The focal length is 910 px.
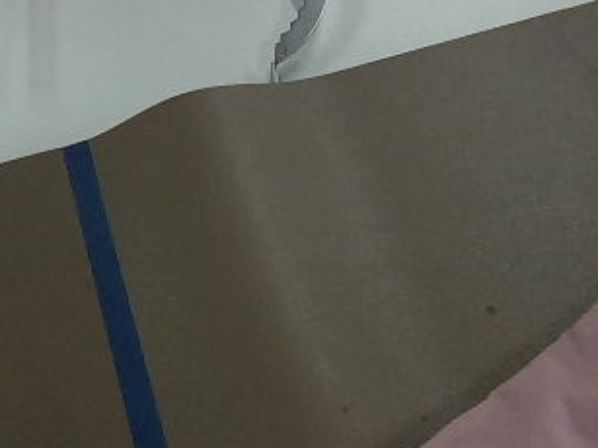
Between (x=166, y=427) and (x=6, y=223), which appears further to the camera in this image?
(x=6, y=223)

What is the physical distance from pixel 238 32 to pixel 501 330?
0.917 feet

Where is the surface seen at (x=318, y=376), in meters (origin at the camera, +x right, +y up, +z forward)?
(0.006, -0.050, 0.296)

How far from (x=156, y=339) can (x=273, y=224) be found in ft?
0.194

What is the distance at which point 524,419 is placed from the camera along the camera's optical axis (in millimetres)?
285

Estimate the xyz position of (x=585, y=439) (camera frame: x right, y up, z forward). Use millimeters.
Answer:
(90, -67, 282)

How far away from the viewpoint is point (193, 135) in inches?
13.59

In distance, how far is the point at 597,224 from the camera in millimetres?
323

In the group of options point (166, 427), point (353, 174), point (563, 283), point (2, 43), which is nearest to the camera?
point (166, 427)

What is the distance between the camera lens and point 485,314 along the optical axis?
0.306 m

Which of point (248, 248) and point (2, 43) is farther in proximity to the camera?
point (2, 43)

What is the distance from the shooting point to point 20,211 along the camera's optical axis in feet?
1.093

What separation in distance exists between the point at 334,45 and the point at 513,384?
0.898ft

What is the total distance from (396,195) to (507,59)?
80 mm

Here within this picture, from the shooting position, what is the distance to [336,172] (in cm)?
33.8

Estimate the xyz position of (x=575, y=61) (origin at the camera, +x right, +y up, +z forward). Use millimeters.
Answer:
(110, 65, 363)

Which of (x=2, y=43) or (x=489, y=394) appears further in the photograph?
(x=2, y=43)

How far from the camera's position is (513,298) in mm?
309

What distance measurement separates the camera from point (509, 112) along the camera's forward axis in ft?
1.150

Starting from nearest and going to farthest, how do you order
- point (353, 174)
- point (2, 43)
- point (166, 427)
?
point (166, 427) → point (353, 174) → point (2, 43)

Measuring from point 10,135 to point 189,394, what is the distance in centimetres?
24.8

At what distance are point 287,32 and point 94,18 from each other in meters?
0.116

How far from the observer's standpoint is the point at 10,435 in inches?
11.35
